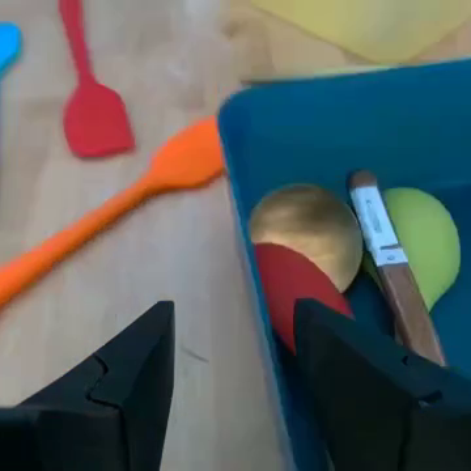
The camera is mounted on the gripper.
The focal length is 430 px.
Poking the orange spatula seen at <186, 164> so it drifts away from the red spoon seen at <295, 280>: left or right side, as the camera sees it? right
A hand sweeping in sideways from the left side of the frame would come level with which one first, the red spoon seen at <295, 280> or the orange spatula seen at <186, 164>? the orange spatula
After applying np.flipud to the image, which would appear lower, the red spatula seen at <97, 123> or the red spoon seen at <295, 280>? the red spatula
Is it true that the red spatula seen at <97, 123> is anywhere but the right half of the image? yes
